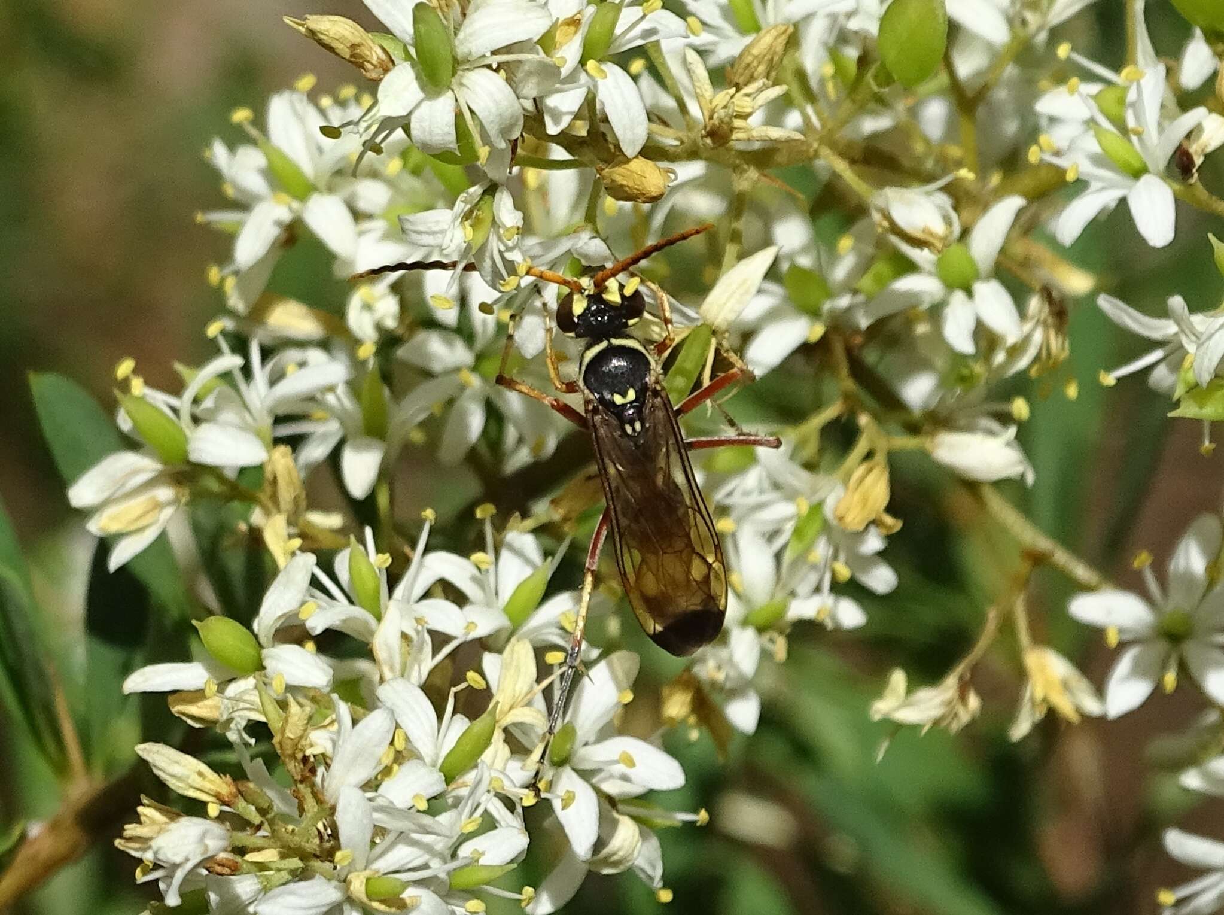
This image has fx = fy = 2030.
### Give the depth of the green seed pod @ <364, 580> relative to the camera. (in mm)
approximately 107 mm

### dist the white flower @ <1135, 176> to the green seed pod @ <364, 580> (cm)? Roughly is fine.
approximately 5 cm

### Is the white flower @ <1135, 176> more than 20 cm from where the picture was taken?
no

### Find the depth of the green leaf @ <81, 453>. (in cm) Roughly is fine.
approximately 12 cm

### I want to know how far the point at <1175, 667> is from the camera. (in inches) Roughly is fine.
approximately 5 in

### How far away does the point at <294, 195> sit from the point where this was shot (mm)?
approximately 119 mm

